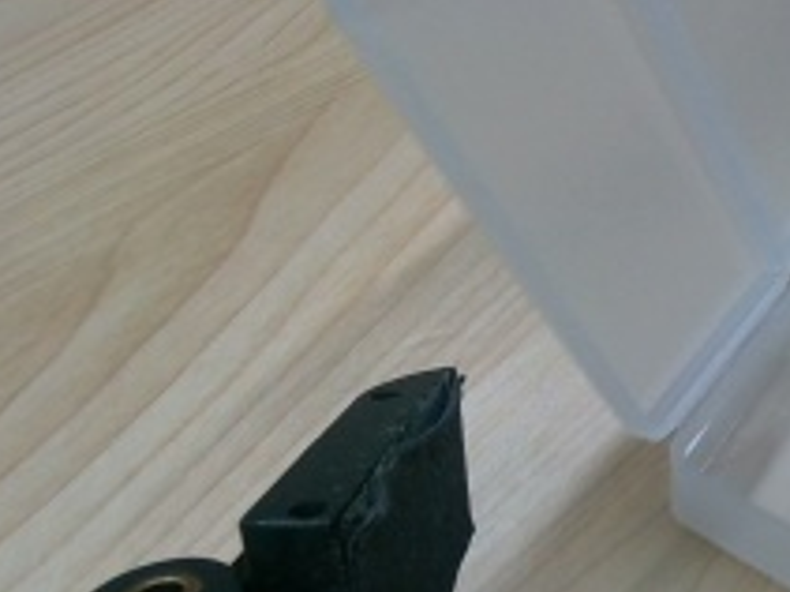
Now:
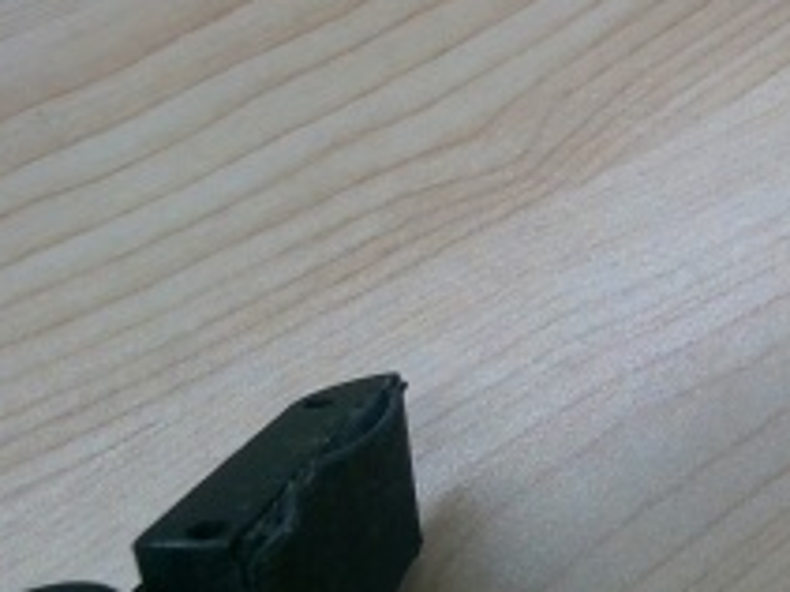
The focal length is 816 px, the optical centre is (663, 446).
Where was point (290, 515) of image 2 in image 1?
on the gripper
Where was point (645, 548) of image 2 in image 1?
out of view
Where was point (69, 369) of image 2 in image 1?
out of view
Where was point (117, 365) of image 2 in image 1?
out of view
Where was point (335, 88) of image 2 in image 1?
out of view
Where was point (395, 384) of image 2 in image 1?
on the gripper
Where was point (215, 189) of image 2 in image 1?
out of view
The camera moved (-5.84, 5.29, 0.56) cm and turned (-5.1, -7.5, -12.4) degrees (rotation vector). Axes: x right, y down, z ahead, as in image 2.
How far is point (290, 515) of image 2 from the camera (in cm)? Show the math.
In image 1: it moves with the camera, so can't triangulate
Estimated depth ≈ 6.5 cm
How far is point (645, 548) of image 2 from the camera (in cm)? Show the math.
In image 1: out of view, so can't triangulate
Estimated depth ≈ 10.1 cm
